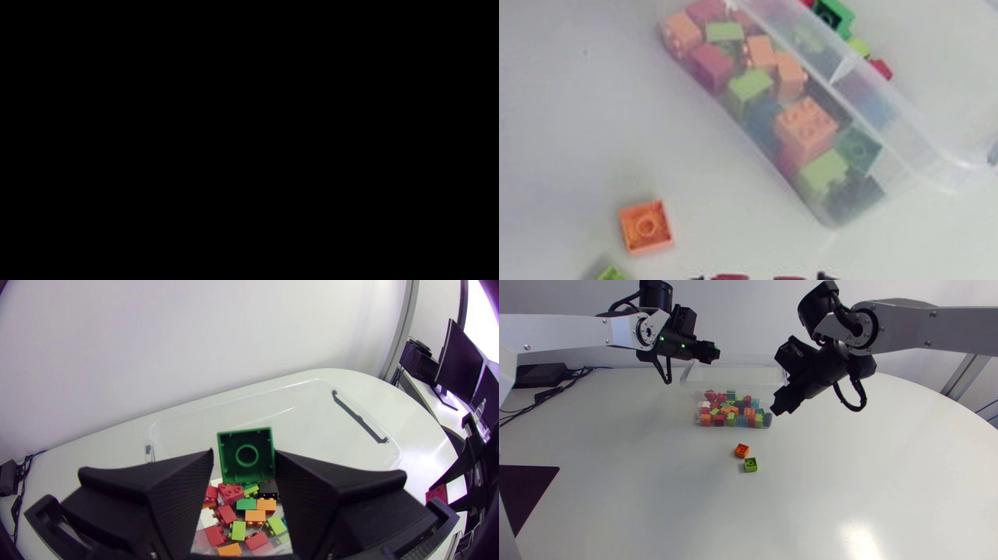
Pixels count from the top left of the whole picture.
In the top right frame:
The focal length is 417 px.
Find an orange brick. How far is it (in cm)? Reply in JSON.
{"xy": [646, 221], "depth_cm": 28.0}
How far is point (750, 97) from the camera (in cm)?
28.2
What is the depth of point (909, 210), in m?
0.33
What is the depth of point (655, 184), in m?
0.31
